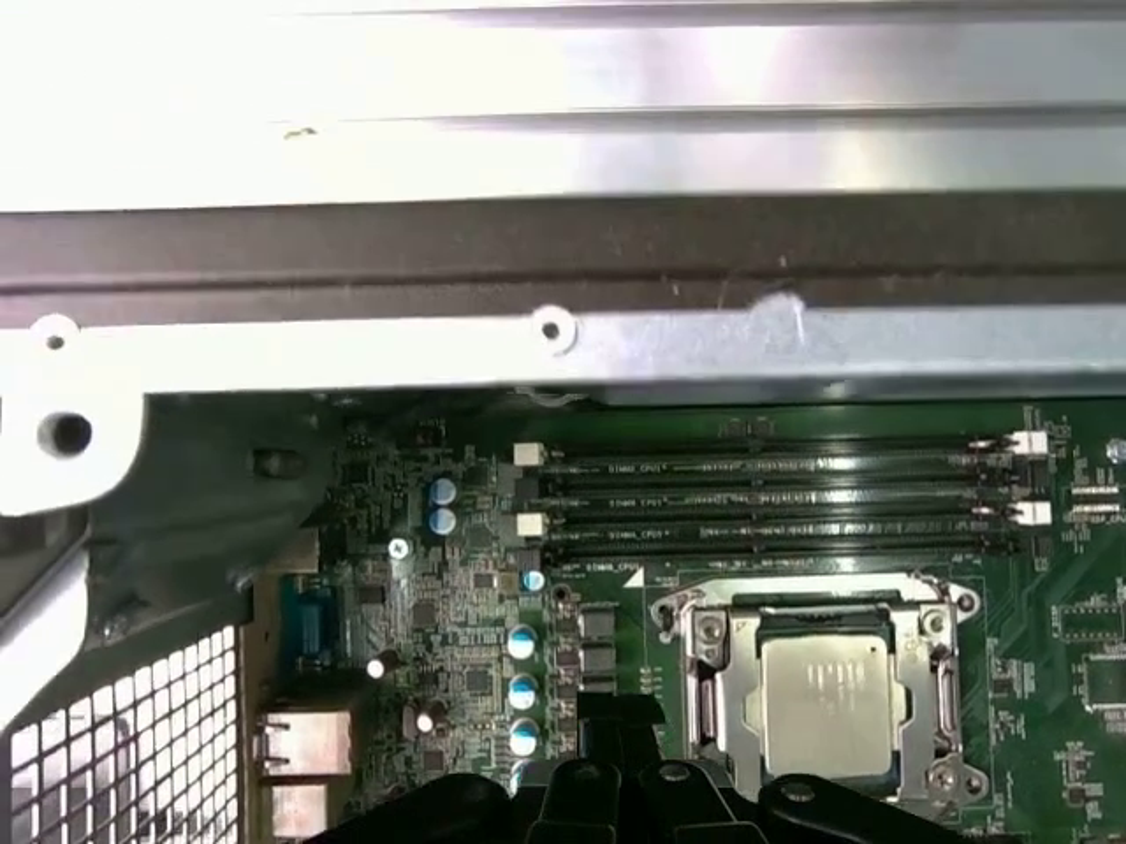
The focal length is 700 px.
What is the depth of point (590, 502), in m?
0.21
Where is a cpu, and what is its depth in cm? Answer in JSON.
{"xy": [829, 690], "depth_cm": 20.8}
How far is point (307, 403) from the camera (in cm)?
15.0
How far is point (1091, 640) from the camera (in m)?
0.22
